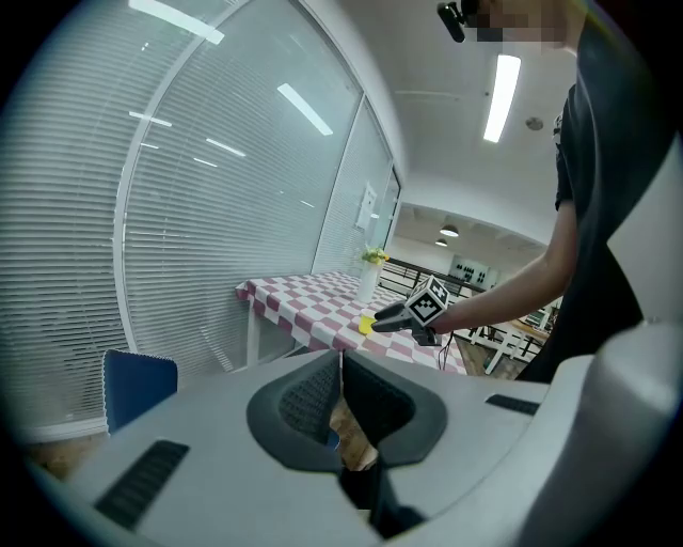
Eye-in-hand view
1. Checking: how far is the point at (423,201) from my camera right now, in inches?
About 109.1 inches from the camera.
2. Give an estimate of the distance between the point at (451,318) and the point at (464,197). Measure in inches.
Best guess: 130.3 inches.
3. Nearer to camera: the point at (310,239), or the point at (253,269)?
The point at (253,269), by the look of it.
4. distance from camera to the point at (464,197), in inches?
About 96.4 inches from the camera.
